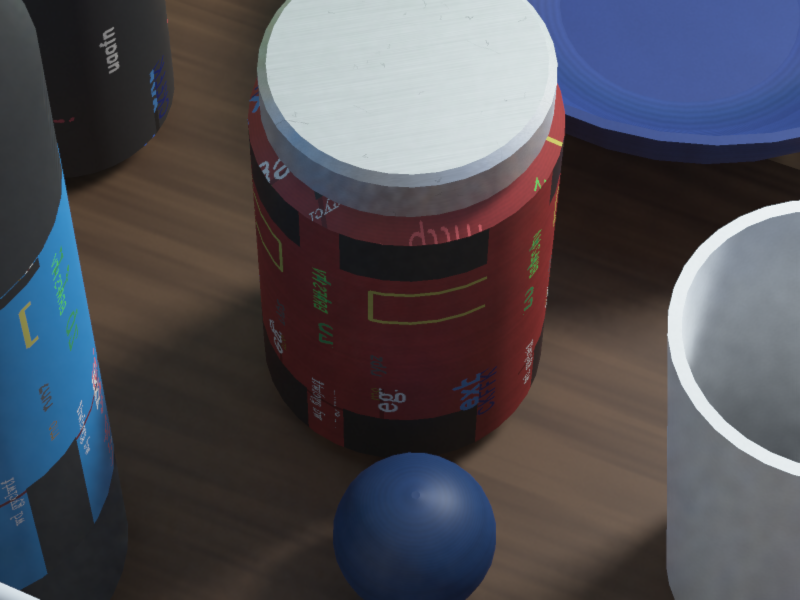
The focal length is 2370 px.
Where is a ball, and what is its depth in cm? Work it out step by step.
Position in the image: (414, 530)
Edges: (333, 526), (495, 526)
Span in pixels = 495 - 333 = 162 px
Actual span ~ 3.9 cm
Distance from the camera = focal length * actual span / span in pixels = 2370 * 3.9 / 162 = 57.1 cm
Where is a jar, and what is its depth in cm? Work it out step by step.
Position in the image: (405, 214)
Edges: (256, 229), (553, 229)
Span in pixels = 553 - 256 = 297 px
Actual span ~ 7.0 cm
Distance from the camera = focal length * actual span / span in pixels = 2370 * 7.0 / 297 = 55.9 cm
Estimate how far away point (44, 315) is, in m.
0.477
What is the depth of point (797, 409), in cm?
57.7
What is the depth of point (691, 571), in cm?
56.1
